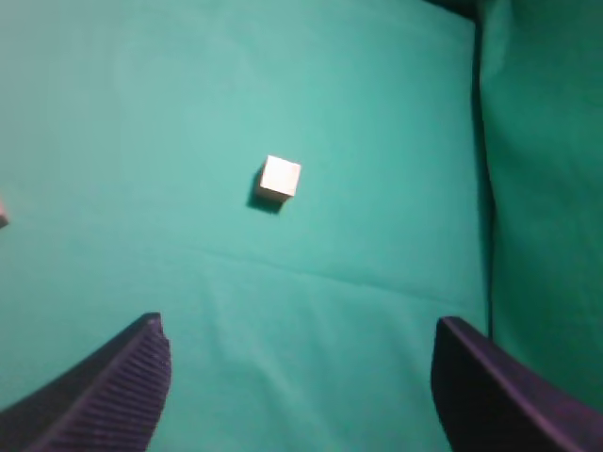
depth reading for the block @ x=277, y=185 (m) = 0.397
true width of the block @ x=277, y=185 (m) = 0.032
